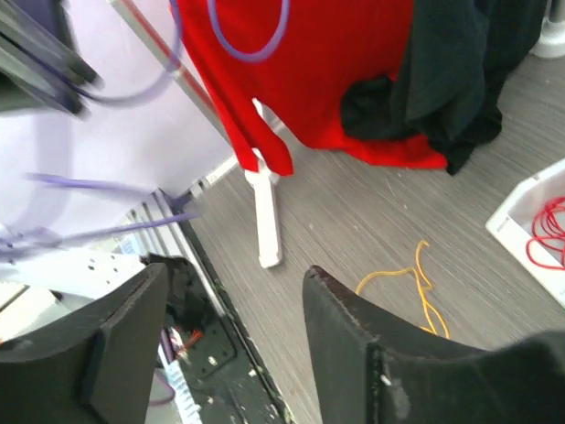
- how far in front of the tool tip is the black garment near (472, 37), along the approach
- 216mm from the fingertips.
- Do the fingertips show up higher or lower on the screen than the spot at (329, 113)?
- In the 2D image, the fingertips appear lower than the spot at (329, 113).
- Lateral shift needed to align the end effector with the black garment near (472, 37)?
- Something like 179mm to the right.
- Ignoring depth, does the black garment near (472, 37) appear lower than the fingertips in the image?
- No.
